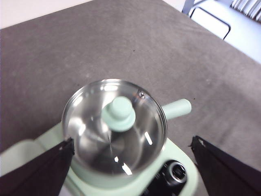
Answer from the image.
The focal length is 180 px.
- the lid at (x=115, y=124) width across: 152mm
